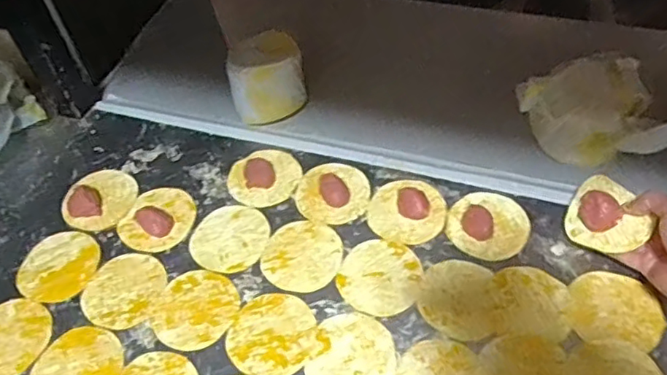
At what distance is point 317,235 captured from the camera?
616mm

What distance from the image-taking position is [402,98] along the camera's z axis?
0.951m

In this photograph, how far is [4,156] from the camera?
0.706 meters

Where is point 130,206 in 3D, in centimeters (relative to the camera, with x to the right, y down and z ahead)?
(-22.6, 2.2, 65.0)

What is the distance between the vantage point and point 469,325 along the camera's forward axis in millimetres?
543

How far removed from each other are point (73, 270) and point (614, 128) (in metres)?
0.590

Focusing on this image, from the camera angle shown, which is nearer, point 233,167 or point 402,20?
point 233,167

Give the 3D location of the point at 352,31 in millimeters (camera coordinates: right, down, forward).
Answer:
(30, -248, 930)

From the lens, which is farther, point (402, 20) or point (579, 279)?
point (402, 20)

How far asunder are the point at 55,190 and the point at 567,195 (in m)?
0.581

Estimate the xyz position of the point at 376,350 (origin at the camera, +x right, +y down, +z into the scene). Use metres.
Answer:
(0.039, 0.149, 0.532)

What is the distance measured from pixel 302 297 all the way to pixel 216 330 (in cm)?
8.7

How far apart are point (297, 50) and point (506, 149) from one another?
0.911ft

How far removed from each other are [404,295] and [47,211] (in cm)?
41.7

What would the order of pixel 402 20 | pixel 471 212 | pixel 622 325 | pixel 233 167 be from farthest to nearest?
pixel 402 20, pixel 233 167, pixel 471 212, pixel 622 325

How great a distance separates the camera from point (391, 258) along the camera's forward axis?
59.2 cm

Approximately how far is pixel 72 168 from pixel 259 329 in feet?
1.087

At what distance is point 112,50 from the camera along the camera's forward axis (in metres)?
0.928

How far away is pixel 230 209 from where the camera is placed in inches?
25.42

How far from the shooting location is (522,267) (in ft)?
1.886

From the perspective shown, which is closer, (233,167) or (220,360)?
(220,360)

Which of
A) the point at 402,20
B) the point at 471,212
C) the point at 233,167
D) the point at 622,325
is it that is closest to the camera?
the point at 622,325

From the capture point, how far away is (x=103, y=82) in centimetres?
80.8
